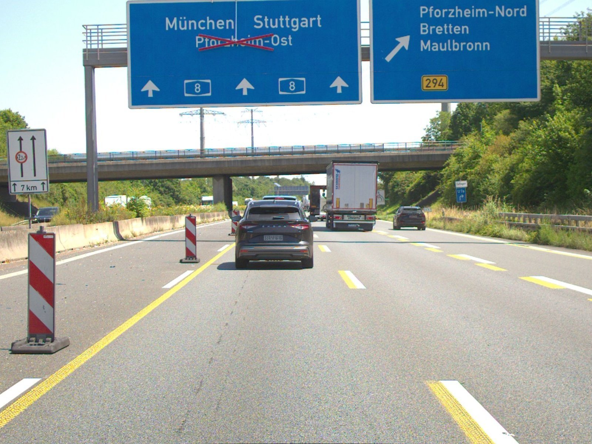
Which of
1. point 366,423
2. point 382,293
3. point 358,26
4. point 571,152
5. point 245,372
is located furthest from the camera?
point 571,152

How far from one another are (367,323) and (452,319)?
1394mm

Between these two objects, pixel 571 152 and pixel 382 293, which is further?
pixel 571 152

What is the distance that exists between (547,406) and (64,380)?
4.07 meters

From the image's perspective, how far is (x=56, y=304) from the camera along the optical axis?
12896 mm

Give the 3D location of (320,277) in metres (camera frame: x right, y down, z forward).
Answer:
(0.52, 1.15, 26.67)

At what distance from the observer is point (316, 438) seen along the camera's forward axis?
826 centimetres

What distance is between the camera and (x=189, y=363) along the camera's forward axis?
1215 centimetres

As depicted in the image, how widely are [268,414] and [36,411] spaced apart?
1.69 meters

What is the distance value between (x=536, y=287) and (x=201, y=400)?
15.2 metres

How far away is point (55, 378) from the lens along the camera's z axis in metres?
11.2

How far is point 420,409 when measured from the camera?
9.54 meters

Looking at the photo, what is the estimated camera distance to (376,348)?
530 inches

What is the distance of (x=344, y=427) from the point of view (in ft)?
28.5

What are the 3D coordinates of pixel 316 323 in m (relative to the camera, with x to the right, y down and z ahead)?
(0.27, 1.29, 16.22)

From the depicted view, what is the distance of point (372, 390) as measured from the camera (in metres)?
10.4

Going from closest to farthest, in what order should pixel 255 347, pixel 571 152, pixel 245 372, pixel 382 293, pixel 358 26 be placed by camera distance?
pixel 245 372 → pixel 255 347 → pixel 382 293 → pixel 358 26 → pixel 571 152

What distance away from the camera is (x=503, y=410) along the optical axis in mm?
9436

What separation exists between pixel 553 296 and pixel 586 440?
13.7m

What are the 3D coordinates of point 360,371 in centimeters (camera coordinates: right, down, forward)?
(58, 135, 1157)

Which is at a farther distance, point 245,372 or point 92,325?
point 92,325

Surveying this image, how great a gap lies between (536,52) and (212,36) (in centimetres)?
1288

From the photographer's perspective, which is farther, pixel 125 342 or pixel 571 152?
pixel 571 152
